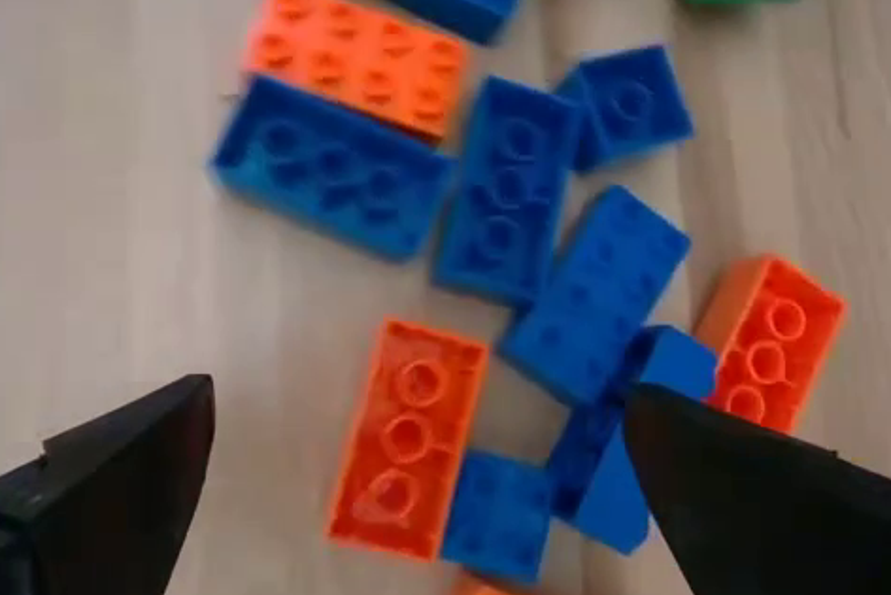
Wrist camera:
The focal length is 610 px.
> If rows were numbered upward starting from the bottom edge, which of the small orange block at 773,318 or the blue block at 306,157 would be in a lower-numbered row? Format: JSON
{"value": "the small orange block"}
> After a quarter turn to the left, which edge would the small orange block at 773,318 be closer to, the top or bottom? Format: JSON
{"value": "top"}
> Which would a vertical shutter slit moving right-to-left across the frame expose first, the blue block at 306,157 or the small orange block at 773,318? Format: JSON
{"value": "the small orange block"}
